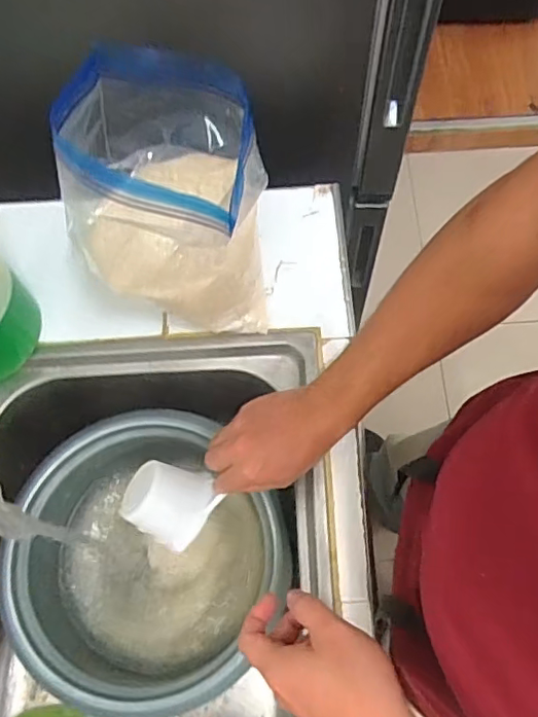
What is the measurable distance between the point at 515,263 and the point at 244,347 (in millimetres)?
313

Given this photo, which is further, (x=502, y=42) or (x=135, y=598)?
(x=502, y=42)

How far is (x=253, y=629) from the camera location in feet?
1.41

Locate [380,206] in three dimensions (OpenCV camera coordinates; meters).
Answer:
(0.170, -0.229, 0.885)

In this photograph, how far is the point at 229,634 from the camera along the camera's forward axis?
2.096ft

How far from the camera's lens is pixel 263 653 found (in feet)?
1.31

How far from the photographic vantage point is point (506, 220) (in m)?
0.35

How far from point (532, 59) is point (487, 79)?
5.95 inches

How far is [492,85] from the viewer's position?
1.80 meters

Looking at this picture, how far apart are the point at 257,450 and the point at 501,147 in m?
1.59

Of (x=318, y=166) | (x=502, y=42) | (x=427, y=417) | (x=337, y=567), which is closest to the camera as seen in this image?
(x=337, y=567)

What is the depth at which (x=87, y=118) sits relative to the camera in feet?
1.75

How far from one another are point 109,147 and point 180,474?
12.48 inches

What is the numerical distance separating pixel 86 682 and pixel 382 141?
0.73 meters

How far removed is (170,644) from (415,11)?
73.4 centimetres

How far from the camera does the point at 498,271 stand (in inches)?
14.67

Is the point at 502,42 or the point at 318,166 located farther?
the point at 502,42

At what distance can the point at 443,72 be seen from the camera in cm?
176.6

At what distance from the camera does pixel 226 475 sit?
52.1 centimetres

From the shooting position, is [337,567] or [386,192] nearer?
[337,567]

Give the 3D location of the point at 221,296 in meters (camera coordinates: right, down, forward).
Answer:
(-0.045, -0.059, 0.571)

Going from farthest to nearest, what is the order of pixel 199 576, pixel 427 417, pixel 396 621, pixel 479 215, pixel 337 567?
1. pixel 427 417
2. pixel 199 576
3. pixel 337 567
4. pixel 396 621
5. pixel 479 215

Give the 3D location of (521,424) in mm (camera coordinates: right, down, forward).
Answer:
(143, 38, 319)
